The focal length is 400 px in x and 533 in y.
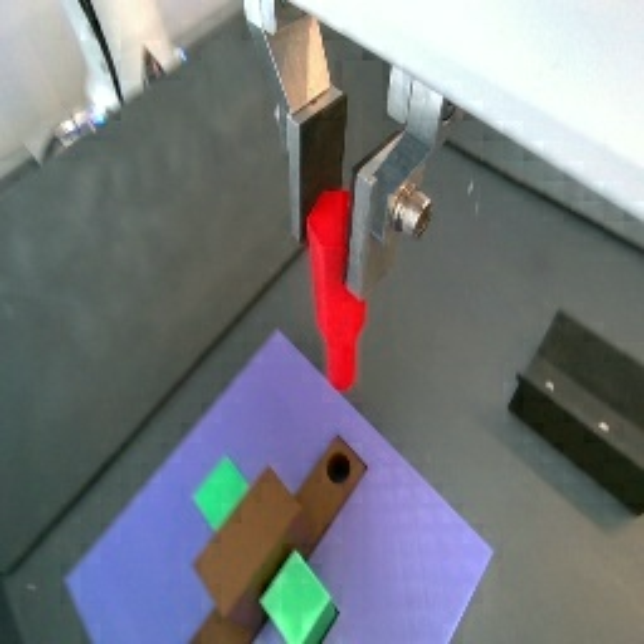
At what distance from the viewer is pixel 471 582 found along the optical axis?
0.899ft

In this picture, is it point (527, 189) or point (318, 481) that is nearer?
point (318, 481)

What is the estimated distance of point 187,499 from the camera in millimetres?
319

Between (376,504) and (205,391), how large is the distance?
0.211m

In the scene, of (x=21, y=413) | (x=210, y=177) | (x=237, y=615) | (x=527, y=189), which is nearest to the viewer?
(x=237, y=615)

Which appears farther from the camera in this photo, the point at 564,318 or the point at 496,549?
the point at 564,318

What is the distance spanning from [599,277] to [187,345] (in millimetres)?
467

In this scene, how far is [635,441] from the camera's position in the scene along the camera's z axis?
0.352 m

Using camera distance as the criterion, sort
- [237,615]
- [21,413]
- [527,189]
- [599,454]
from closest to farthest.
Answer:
[237,615], [599,454], [21,413], [527,189]

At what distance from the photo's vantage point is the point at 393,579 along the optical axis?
0.280m

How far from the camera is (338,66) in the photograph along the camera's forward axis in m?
0.511

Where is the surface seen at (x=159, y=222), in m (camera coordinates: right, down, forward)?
(-0.164, -0.081, 0.415)

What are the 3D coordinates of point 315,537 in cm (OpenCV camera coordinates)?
(0.1, 11.7, 28.8)

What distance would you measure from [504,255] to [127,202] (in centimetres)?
42.6

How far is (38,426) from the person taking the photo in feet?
1.203

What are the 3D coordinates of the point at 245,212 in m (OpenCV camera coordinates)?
(-0.081, -0.098, 0.461)

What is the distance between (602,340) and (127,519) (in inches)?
17.27

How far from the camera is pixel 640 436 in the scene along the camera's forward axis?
35.4cm

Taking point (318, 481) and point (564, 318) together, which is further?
point (564, 318)

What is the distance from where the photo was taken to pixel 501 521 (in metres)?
0.339

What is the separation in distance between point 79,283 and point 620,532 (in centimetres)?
51.4

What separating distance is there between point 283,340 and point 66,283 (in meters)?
0.212

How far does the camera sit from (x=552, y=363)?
392mm
